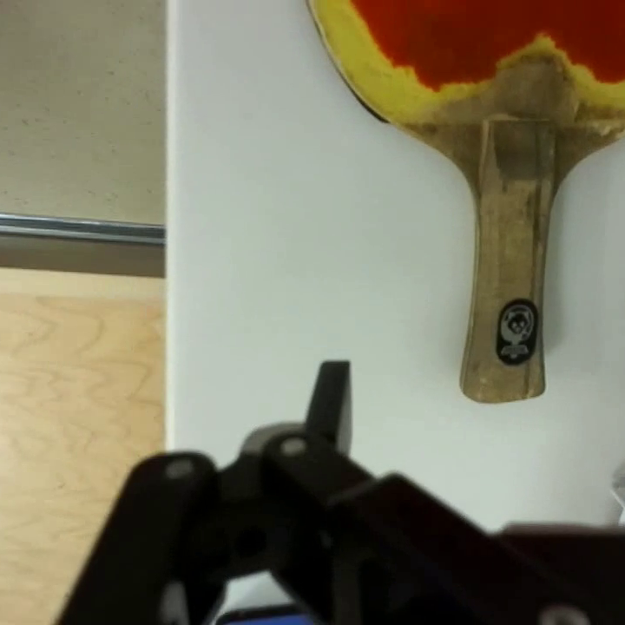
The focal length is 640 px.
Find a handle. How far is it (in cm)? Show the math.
Pixel: (503, 358)
Endpoints: (502, 401), (515, 120)
Size in the image = √((515 - 502)² + (401 - 120)²) = 281 px
True size ≈ 10.1 cm
Depth = focal length · true size / size in the image = 640 · 10.1 / 281 = 23.0 cm
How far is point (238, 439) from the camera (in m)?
0.244
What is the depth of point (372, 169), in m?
0.217
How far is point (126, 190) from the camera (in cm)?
103.6
